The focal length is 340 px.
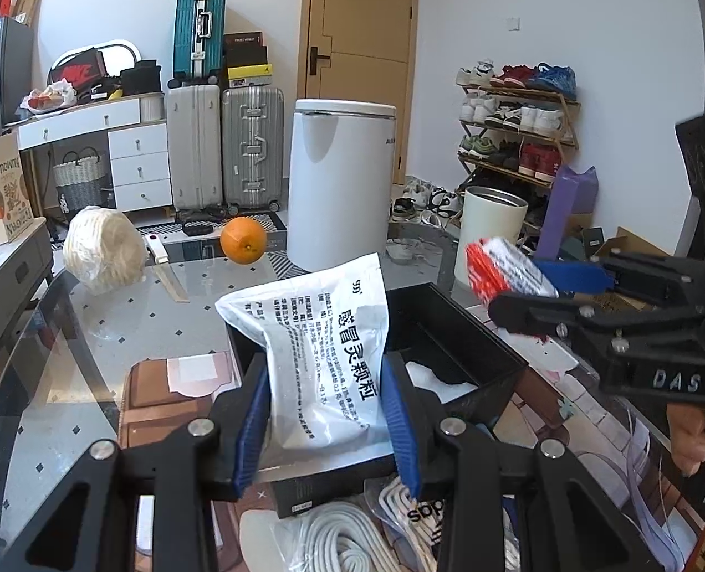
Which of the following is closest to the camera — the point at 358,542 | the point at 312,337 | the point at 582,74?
the point at 312,337

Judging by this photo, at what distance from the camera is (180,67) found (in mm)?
1353

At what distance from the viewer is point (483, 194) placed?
43.5 cm

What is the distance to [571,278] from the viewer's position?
17.1 centimetres

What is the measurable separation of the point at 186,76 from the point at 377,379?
6.314ft

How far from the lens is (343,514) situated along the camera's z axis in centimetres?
16.4

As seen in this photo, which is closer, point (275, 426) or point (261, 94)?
point (275, 426)

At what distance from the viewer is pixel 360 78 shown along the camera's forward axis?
219.2 cm

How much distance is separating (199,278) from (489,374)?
35.6 cm

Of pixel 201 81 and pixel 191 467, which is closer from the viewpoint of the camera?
pixel 191 467

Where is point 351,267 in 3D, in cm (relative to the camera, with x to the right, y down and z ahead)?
(-0.1, -0.8, 14.1)

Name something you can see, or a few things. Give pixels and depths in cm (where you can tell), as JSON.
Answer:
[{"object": "bagged rope coil", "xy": [353, 560]}, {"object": "tabletop", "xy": [54, 349], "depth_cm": 25.4}, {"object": "black box", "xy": [464, 344], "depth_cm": 26.0}]

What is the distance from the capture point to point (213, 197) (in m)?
1.782

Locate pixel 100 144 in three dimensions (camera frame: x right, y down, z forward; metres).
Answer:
(-1.411, -0.792, 1.405)

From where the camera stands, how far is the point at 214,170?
5.587ft

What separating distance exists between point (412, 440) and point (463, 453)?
14 mm

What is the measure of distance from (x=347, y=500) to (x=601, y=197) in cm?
172.1

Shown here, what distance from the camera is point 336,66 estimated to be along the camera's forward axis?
6.799 feet
